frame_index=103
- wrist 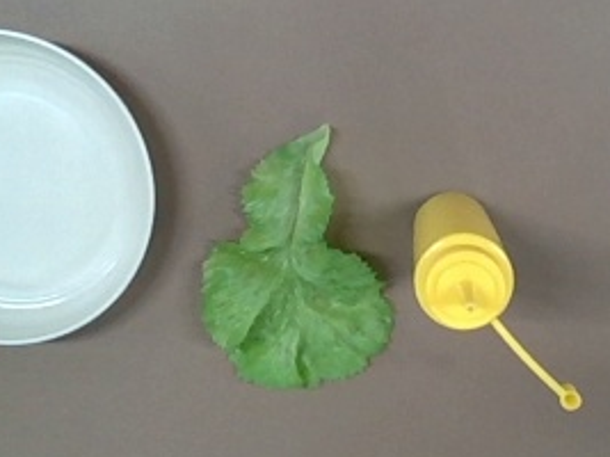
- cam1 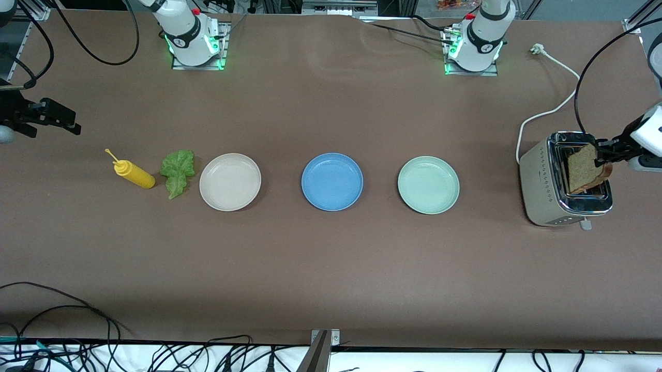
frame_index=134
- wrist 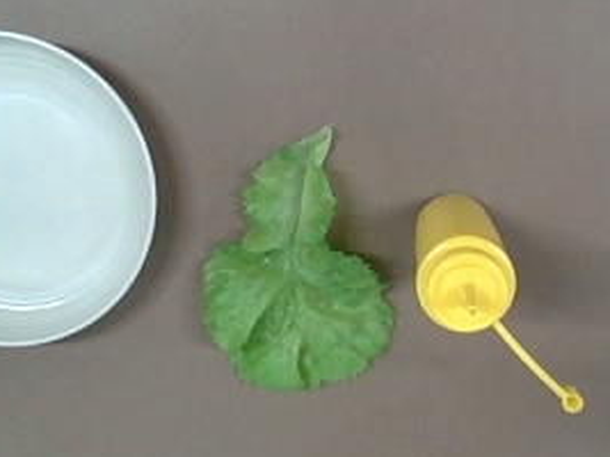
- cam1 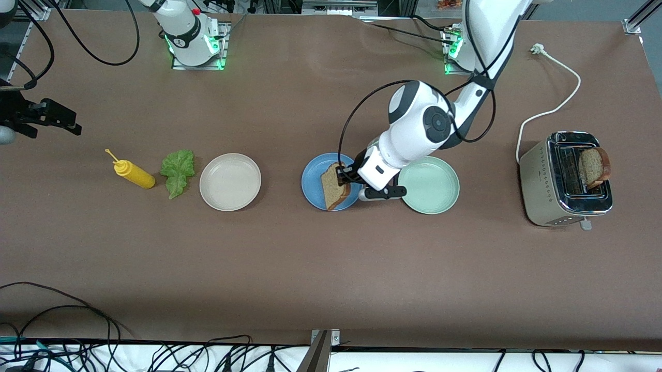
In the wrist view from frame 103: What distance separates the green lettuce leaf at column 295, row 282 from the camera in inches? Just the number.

22.1

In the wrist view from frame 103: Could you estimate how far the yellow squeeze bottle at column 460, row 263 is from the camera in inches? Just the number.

16.2

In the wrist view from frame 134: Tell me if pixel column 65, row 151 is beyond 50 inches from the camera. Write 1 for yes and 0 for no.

0

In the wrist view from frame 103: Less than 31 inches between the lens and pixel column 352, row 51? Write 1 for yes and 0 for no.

1

